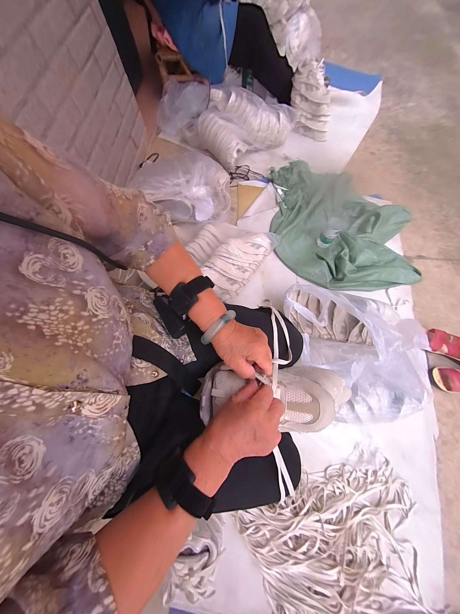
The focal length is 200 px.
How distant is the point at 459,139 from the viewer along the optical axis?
1.193m

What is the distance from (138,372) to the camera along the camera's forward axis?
0.855 feet

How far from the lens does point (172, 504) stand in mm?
203

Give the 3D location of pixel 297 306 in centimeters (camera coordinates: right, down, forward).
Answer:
(22.0, -0.3, 65.2)

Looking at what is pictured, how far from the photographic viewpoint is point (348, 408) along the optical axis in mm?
539

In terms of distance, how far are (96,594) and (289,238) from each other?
990mm

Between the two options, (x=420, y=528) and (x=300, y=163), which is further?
(x=300, y=163)

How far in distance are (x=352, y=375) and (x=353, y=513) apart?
0.480m

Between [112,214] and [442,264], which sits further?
[442,264]

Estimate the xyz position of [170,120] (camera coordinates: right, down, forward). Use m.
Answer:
(-0.337, -1.054, 1.131)

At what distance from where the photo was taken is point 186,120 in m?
1.082

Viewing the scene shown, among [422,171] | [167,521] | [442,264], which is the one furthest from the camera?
[422,171]

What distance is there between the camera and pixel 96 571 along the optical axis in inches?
6.66

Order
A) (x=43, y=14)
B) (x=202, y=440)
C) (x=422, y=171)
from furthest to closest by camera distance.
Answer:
(x=422, y=171), (x=43, y=14), (x=202, y=440)

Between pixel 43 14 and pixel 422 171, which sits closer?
pixel 43 14

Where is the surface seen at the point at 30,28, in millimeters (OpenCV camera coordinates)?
(-522, -728, 523)

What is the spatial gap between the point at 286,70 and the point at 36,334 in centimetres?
171.3

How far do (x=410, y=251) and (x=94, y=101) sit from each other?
141.8 cm

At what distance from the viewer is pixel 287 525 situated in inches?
22.41

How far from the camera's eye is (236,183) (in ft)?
3.409

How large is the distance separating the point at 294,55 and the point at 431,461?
2.132 meters

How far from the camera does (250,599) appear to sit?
560 millimetres

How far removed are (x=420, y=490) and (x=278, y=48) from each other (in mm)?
2002
